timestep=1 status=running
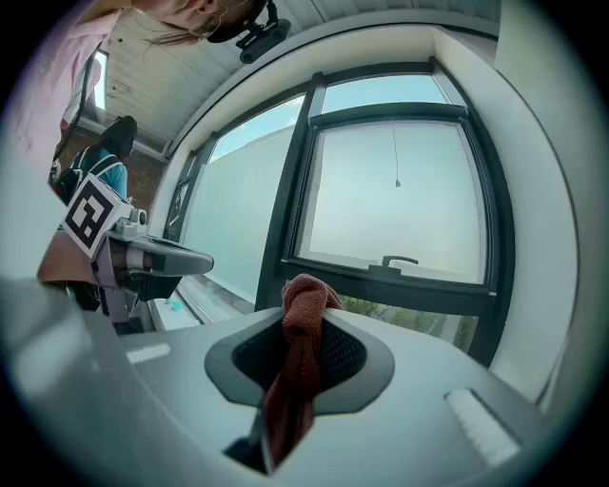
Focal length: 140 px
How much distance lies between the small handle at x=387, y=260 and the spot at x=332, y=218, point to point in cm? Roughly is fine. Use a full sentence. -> The distance from the small handle at x=387, y=260 to the spot at x=332, y=218 is 30 centimetres.
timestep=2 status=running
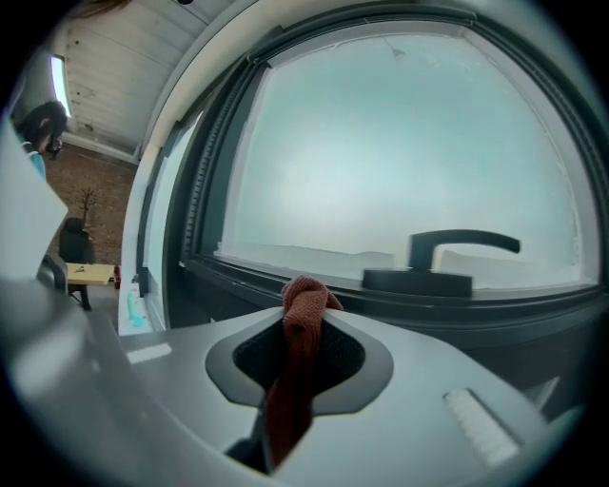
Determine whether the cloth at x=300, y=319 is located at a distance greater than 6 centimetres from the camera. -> Yes.
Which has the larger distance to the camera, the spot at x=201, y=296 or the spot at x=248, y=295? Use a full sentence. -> Of the pair the spot at x=201, y=296 and the spot at x=248, y=295, the one farther out is the spot at x=201, y=296.
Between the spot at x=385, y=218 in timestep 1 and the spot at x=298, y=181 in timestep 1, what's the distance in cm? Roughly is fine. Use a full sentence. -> The spot at x=385, y=218 in timestep 1 and the spot at x=298, y=181 in timestep 1 are 44 centimetres apart.
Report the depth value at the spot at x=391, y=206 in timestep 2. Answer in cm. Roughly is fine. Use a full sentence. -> Looking through the camera, the spot at x=391, y=206 in timestep 2 is about 17 centimetres away.
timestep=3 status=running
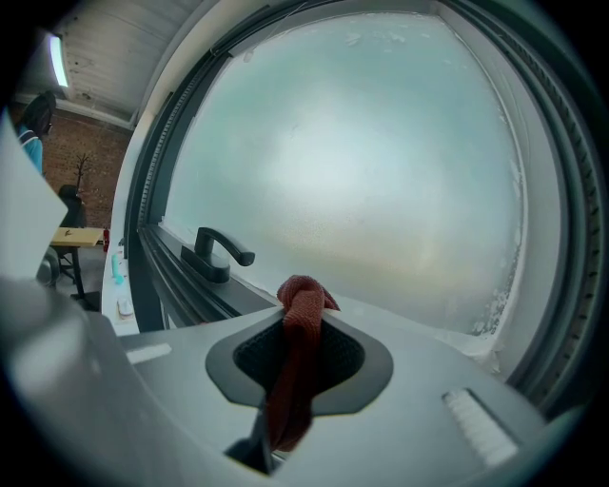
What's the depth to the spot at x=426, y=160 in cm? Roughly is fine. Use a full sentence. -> The estimated depth of the spot at x=426, y=160 from the camera is 10 centimetres.
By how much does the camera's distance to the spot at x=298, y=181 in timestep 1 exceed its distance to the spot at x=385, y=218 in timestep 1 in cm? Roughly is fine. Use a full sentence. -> From the camera, the spot at x=298, y=181 in timestep 1 is more distant than the spot at x=385, y=218 in timestep 1 by 14 centimetres.
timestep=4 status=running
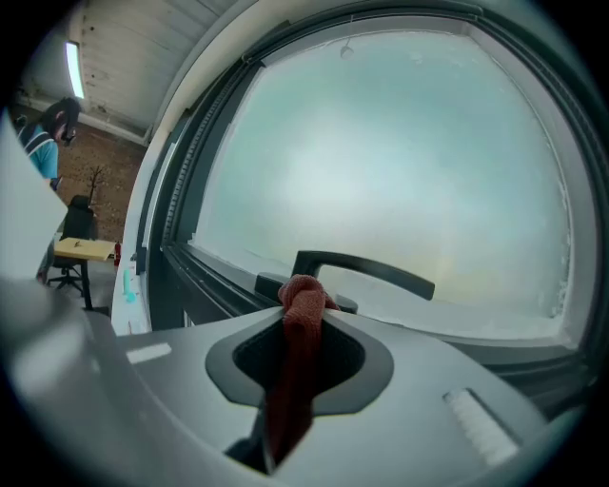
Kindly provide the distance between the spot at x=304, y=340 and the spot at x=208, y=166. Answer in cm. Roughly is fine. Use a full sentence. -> Going straight from the spot at x=304, y=340 to the spot at x=208, y=166 covers 48 centimetres.
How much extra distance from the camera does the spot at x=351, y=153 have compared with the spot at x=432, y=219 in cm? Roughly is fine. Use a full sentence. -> Behind the spot at x=432, y=219, at a greater camera distance, sits the spot at x=351, y=153, by 5 centimetres.
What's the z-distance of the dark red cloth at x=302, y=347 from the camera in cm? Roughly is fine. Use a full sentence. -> The dark red cloth at x=302, y=347 has a depth from the camera of 8 centimetres.
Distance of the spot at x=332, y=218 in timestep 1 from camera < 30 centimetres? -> No.
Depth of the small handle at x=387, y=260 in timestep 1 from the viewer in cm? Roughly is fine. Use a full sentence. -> Relative to the camera, the small handle at x=387, y=260 in timestep 1 sits at a depth of 48 centimetres.
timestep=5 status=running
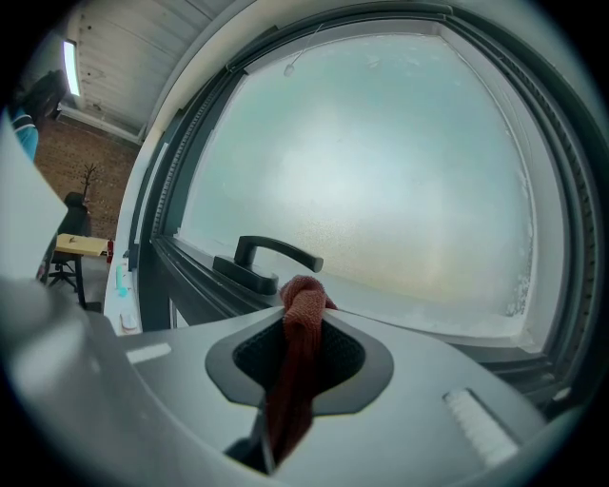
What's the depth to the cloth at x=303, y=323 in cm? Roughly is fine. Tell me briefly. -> The cloth at x=303, y=323 sits 8 centimetres from the camera.
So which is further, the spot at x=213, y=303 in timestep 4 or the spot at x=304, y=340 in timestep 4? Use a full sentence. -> Of the pair the spot at x=213, y=303 in timestep 4 and the spot at x=304, y=340 in timestep 4, the one farther out is the spot at x=213, y=303 in timestep 4.
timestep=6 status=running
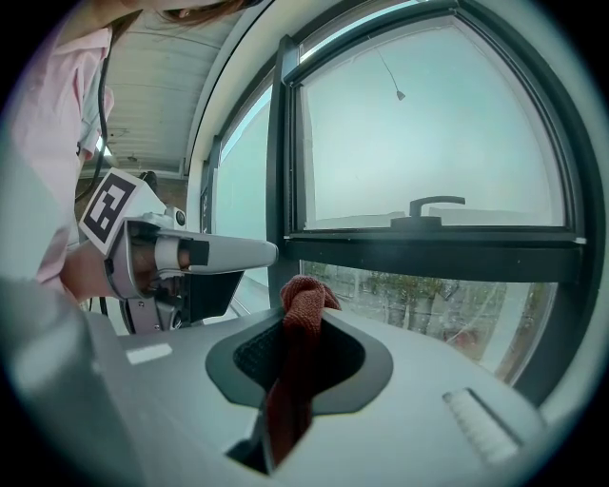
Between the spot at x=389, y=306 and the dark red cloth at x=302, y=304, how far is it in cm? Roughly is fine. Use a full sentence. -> The real-world distance between the dark red cloth at x=302, y=304 and the spot at x=389, y=306 is approximately 43 centimetres.
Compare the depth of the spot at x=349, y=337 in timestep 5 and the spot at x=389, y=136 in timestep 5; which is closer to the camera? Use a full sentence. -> When the spot at x=349, y=337 in timestep 5 and the spot at x=389, y=136 in timestep 5 are compared by distance to the camera, the closer is the spot at x=349, y=337 in timestep 5.
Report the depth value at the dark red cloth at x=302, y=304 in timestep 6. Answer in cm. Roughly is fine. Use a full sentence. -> Along the camera's viewing axis, the dark red cloth at x=302, y=304 in timestep 6 is 8 centimetres out.
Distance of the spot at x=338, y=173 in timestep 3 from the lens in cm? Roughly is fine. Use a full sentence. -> The spot at x=338, y=173 in timestep 3 is at a depth of 14 centimetres.
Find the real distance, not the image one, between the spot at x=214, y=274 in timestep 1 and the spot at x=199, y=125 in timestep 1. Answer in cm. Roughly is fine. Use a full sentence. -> The direct distance between the spot at x=214, y=274 in timestep 1 and the spot at x=199, y=125 in timestep 1 works out to 219 centimetres.
